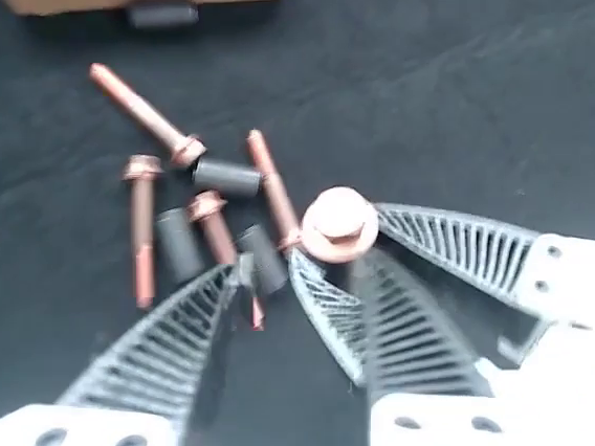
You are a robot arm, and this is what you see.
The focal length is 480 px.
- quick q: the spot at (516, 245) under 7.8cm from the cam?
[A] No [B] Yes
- [A]
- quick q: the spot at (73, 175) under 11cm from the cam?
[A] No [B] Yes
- [A]
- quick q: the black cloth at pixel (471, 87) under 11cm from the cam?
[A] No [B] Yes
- [A]
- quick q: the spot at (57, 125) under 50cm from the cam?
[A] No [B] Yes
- [B]
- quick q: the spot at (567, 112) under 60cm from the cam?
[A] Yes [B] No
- [A]
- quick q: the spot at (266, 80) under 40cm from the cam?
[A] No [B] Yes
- [B]
